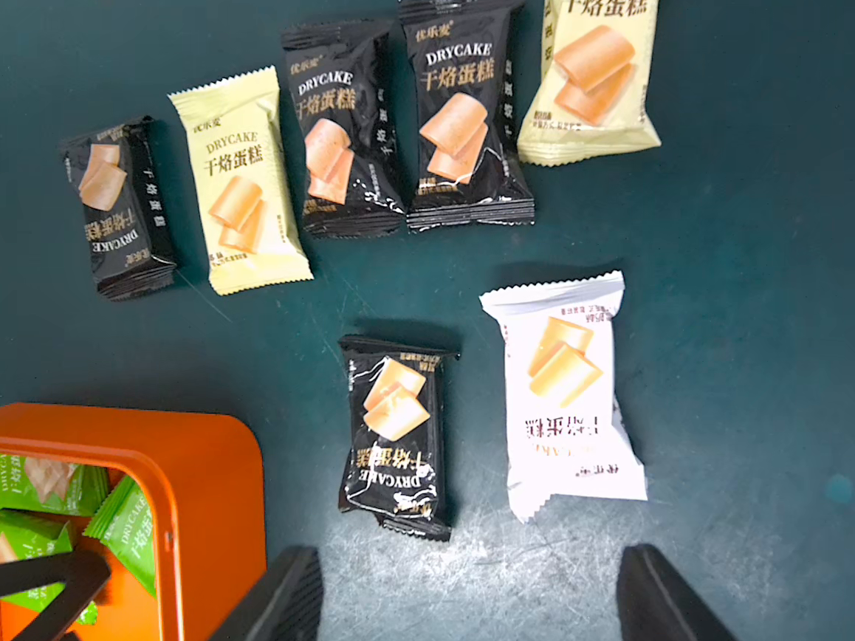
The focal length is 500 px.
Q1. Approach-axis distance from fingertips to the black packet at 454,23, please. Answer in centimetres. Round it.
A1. It's 17 cm.

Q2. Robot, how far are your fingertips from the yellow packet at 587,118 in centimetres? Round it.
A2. Close to 16 cm.

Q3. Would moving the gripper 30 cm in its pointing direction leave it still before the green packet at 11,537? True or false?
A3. false

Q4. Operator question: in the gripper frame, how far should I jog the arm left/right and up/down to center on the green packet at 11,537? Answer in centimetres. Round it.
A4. The in-plane displacement from the gripper axis to the green packet at 11,537 amounts to 24 cm to the left and 14 cm down.

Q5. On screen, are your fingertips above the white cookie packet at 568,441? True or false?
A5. False.

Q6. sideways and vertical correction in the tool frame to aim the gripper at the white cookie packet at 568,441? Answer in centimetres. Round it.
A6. To center the white cookie packet at 568,441 on the tool axis, the gripper moves 5 cm to the right and 5 cm down.

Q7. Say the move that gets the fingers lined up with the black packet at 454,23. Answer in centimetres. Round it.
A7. 0 cm to the right and 9 cm up in the gripper's own frame.

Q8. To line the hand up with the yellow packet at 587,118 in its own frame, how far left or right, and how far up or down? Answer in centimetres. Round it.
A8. The alignment correction needed for the yellow packet at 587,118 in the tool frame is 5 cm to the right and 6 cm up.

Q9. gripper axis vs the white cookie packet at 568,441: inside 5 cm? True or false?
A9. false

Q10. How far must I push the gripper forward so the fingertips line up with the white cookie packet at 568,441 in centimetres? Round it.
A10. Roughly 9 cm ahead of the tips.

